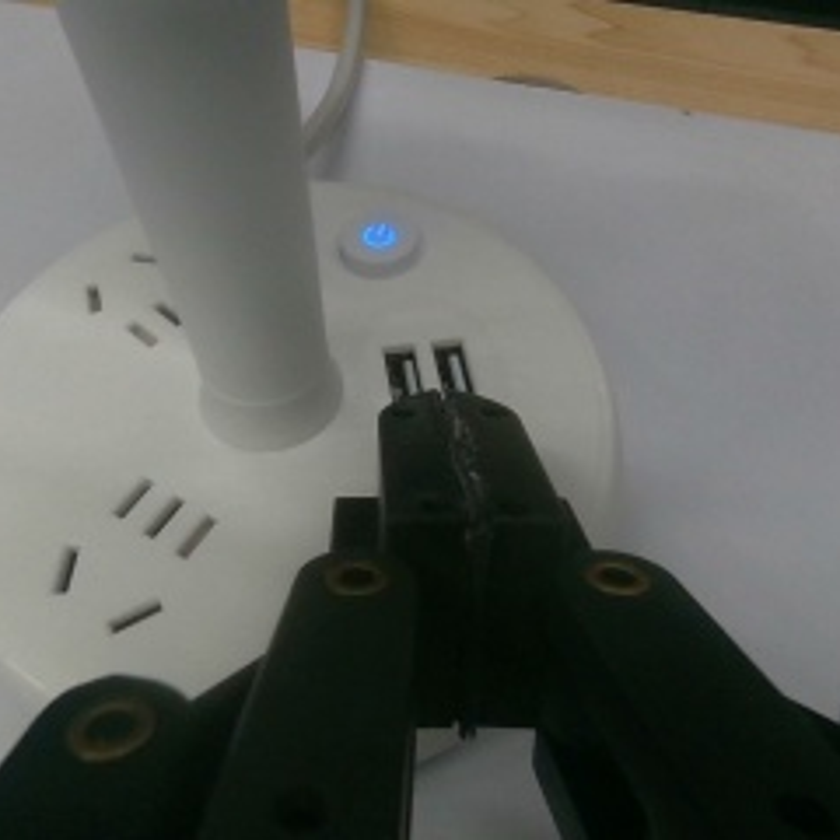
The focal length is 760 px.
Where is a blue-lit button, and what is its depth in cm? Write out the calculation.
Position in the image: (376, 243)
Edges: (341, 245), (418, 245)
Size in the image = 418 - 341 = 77 px
True size ~ 1.5 cm
Depth = focal length * true size / size in the image = 760 * 1.5 / 77 = 14.8 cm
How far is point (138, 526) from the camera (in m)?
0.12
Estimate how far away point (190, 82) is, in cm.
7.5
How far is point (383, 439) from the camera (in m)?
0.09
